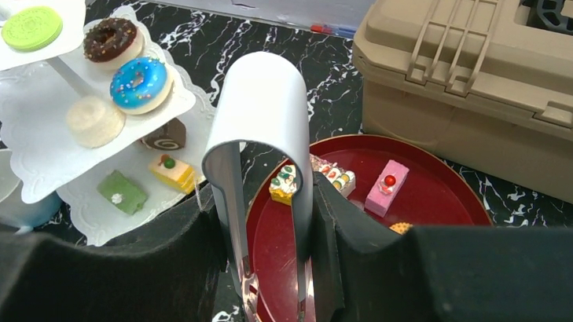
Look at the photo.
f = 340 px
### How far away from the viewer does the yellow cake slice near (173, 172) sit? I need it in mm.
458 mm

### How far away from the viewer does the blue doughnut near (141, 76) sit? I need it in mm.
356 mm

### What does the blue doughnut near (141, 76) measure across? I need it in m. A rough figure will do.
0.06 m

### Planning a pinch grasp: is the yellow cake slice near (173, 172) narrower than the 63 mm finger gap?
yes

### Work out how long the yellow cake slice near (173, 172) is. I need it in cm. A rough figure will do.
7 cm

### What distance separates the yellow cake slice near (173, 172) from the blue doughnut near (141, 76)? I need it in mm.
150 mm

